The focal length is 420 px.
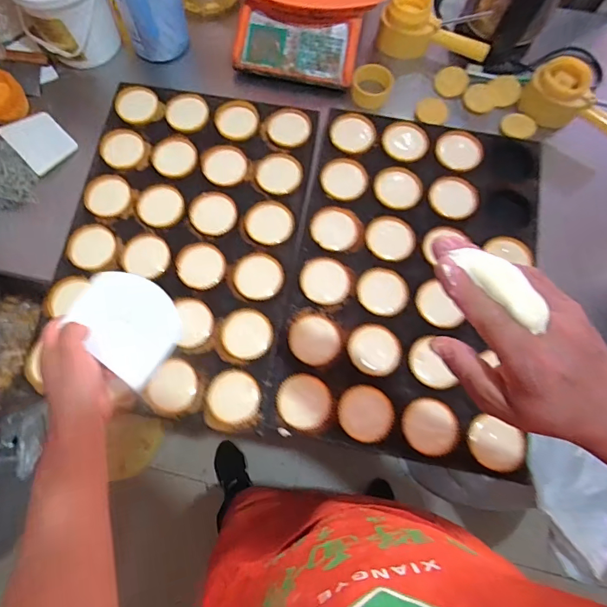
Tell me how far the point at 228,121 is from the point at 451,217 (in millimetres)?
436

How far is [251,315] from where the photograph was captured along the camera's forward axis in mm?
658

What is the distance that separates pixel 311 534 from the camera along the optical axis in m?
0.464

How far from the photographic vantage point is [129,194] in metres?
0.700

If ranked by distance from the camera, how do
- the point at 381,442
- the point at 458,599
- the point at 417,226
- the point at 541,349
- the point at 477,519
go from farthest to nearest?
the point at 477,519
the point at 417,226
the point at 381,442
the point at 458,599
the point at 541,349

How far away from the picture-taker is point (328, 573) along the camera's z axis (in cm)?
35.2

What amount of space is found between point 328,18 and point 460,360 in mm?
741

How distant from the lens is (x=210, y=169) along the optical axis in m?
0.725

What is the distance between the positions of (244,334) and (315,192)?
28.4 centimetres

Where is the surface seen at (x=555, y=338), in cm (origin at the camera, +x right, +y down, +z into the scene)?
(14.3, 2.0, 25.4)

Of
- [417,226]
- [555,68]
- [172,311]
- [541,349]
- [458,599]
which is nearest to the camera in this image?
[541,349]

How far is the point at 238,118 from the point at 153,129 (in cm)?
16.2

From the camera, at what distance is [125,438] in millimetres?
1109

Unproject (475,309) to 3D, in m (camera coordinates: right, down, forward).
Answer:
(0.101, 0.003, 0.259)

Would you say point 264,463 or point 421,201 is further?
point 264,463

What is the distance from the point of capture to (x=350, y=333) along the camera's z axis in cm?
67.8

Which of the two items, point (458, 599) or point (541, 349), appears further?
point (458, 599)

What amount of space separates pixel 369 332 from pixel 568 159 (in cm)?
55.8

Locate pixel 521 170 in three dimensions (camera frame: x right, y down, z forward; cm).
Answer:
(39.1, -24.1, 79.2)

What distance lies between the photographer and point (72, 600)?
31.5cm

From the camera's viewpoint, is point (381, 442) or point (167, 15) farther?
point (167, 15)

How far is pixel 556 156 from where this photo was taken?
0.877m

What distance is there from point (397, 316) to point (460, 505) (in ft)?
3.160
